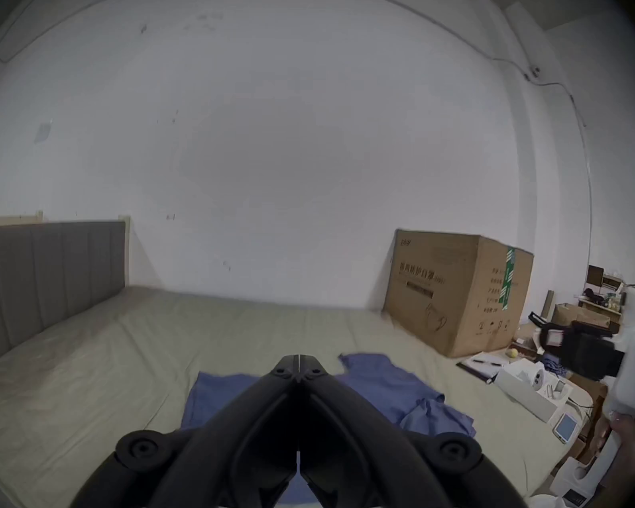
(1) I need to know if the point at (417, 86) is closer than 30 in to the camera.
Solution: no
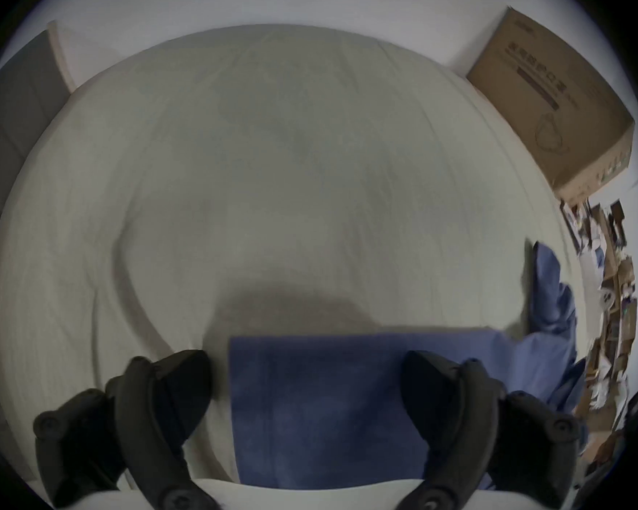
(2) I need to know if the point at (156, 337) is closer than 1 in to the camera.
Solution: no
